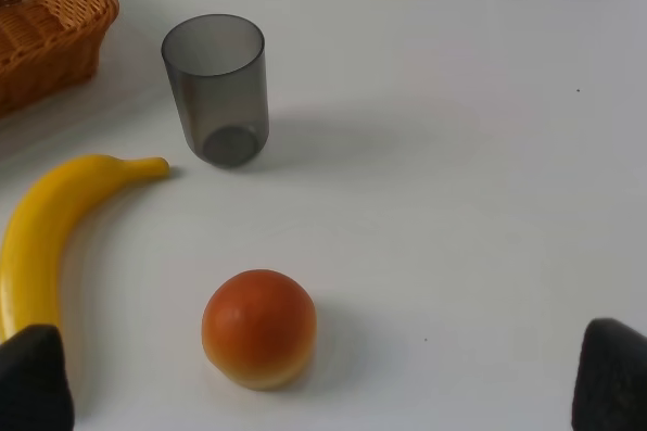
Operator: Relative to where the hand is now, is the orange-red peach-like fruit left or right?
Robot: Left
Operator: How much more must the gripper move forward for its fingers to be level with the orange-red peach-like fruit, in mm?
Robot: Around 190 mm
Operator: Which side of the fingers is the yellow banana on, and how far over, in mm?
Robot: Left 161 mm
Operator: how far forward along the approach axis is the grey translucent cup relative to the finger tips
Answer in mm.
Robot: Around 327 mm
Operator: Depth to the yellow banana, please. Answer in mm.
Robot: Around 410 mm
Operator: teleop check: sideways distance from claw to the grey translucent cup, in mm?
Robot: Left 58 mm
